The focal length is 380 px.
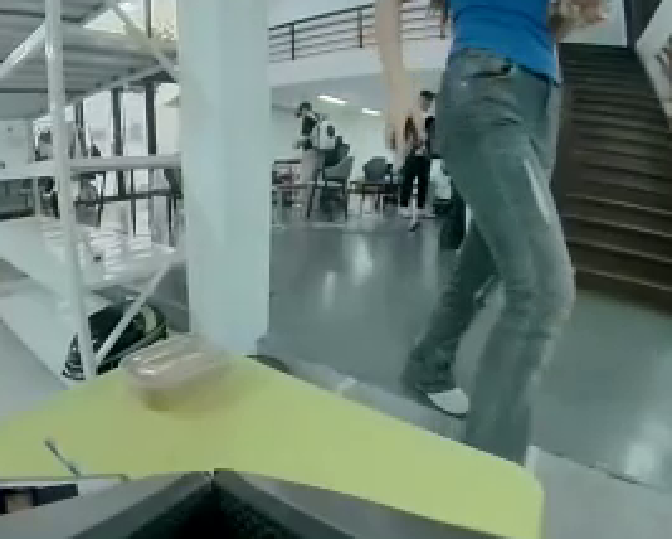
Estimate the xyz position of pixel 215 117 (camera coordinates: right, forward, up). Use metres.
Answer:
(-0.372, 1.154, 0.507)

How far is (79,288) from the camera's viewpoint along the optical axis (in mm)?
1004

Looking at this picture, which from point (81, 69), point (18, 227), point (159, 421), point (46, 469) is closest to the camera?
point (46, 469)

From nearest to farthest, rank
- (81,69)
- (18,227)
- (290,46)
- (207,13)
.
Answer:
1. (207,13)
2. (81,69)
3. (18,227)
4. (290,46)

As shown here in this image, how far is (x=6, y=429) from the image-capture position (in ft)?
1.224

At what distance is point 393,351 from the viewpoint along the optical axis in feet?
5.413

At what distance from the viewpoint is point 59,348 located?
145.5cm

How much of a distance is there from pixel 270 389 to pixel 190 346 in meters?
0.151

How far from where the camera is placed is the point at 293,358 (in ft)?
4.865

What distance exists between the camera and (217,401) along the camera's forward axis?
0.520 metres

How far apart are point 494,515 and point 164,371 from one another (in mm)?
460

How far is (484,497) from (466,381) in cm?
114.7

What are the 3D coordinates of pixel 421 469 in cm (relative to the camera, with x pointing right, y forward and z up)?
(11.4, 44.5, -23.9)

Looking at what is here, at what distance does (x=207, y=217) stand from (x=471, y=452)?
1086mm

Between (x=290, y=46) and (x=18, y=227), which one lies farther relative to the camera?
(x=290, y=46)

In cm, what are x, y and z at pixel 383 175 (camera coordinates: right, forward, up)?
(75.8, 593.6, 143.2)

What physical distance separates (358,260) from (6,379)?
8.234 ft

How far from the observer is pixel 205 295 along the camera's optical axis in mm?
1354

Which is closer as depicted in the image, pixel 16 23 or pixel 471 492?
pixel 471 492

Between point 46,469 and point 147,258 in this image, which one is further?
point 147,258

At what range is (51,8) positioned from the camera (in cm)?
75.4

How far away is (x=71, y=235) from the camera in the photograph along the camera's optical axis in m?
0.960

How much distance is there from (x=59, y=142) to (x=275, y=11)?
7330 millimetres
